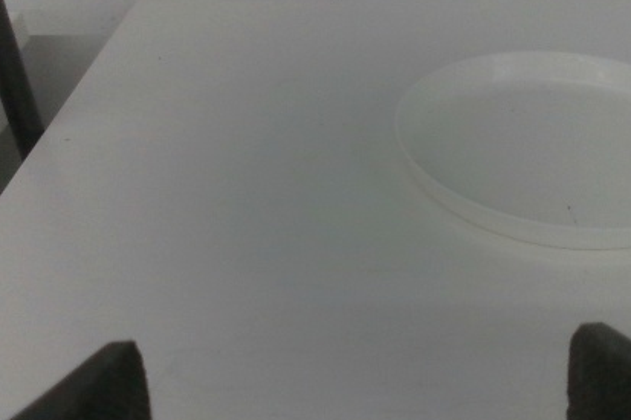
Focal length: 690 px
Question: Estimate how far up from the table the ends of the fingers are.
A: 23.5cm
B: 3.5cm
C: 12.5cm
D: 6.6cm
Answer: C

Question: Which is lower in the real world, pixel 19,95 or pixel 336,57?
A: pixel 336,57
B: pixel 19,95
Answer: A

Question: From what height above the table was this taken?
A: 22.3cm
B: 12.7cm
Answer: A

